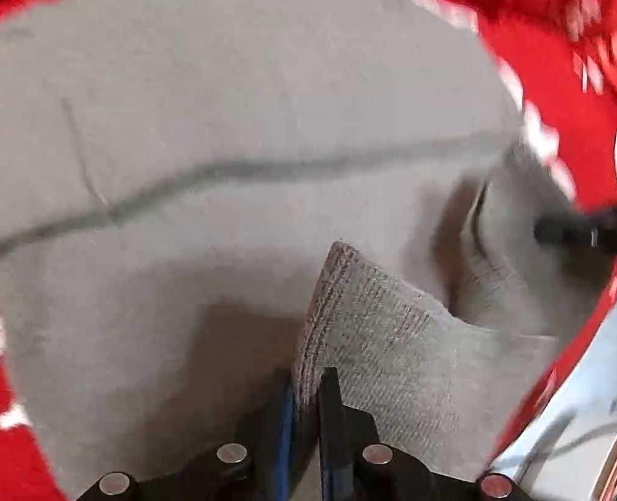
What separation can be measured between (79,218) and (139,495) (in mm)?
155

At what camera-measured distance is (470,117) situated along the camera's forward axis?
0.317 m

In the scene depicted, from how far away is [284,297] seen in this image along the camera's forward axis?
0.204m

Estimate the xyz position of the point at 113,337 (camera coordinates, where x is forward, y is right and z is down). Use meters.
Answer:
(0.165, -0.095, 0.041)

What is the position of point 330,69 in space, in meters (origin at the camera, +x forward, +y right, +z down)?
(0.265, 0.017, -0.137)

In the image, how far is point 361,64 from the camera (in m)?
0.279

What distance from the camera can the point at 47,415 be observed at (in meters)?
0.142

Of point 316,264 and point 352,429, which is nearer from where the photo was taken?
point 352,429

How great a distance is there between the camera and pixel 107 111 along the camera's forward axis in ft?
0.633

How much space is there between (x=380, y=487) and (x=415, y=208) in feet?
0.700

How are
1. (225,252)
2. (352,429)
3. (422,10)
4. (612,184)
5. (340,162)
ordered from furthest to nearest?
(612,184), (422,10), (340,162), (225,252), (352,429)

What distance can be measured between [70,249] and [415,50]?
32.6 centimetres

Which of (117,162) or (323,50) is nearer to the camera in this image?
(117,162)

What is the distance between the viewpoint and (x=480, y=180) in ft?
0.967

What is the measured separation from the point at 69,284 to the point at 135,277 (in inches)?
1.40

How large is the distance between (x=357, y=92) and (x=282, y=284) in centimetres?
15.9

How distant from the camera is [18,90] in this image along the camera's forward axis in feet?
0.570

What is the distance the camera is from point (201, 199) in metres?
0.201

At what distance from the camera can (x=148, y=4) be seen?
0.222m

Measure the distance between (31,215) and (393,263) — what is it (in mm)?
217

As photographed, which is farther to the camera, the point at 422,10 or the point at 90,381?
the point at 422,10

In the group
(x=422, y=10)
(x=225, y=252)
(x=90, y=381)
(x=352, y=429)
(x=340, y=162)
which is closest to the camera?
(x=352, y=429)

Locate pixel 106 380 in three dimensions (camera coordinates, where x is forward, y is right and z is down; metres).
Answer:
(0.158, -0.098, 0.061)
